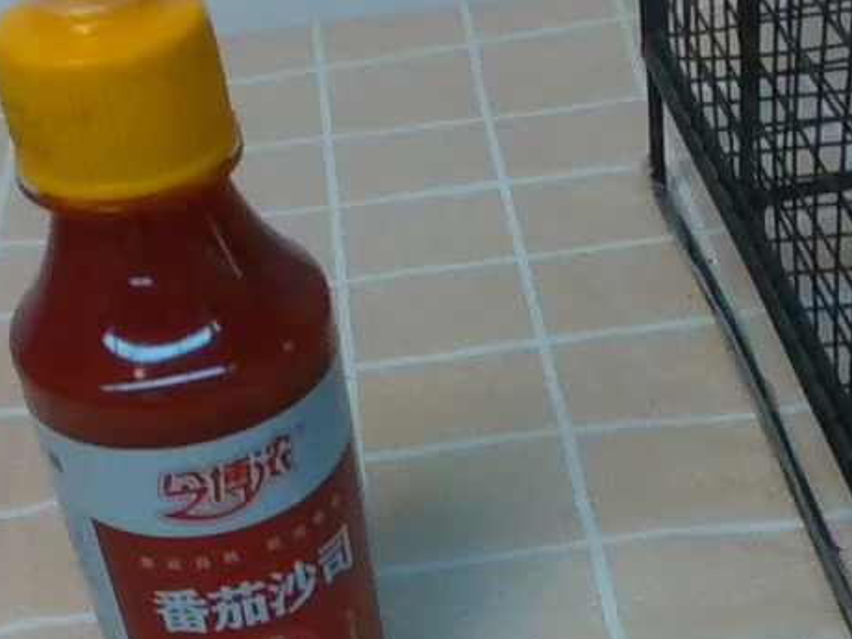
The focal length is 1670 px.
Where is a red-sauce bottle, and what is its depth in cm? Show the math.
Location: (169, 336)
Edges: (19, 370), (330, 312)
Size in the image = √((330 − 19)² + (370 − 312)²) = 316 px
True size ≈ 4.8 cm
Depth = focal length × true size / size in the image = 1670 × 4.8 / 316 = 25.4 cm
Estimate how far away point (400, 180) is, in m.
0.499
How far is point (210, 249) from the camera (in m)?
0.241
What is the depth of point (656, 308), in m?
0.438
